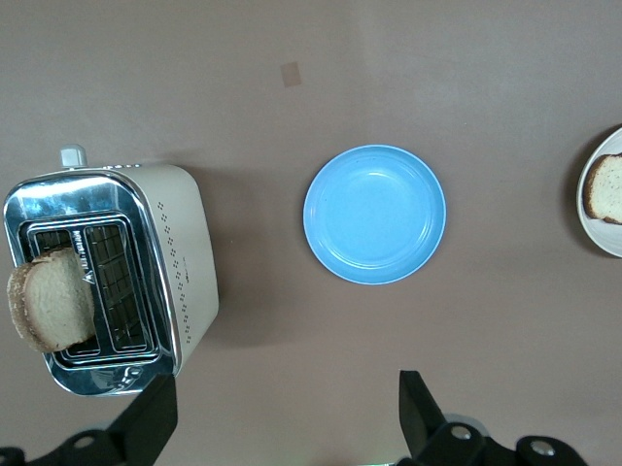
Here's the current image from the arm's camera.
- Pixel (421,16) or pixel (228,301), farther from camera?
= pixel (228,301)
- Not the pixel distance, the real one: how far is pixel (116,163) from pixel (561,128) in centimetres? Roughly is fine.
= 63
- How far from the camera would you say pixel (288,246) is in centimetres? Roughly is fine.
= 56
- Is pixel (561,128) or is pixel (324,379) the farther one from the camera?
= pixel (324,379)
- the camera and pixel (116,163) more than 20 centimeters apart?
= yes
